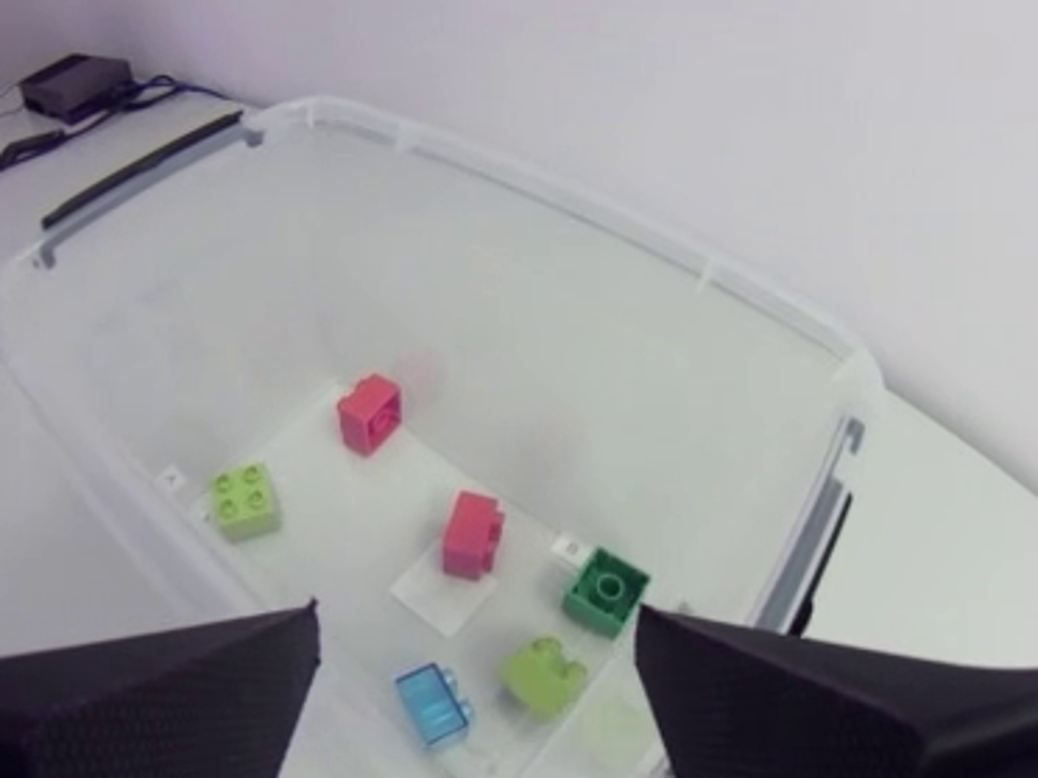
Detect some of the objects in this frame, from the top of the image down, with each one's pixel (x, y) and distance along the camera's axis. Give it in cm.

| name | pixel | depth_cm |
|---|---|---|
| light green toy block | [244, 500] | 31.2 |
| light green toy block | [539, 676] | 25.4 |
| blue toy block | [431, 698] | 24.6 |

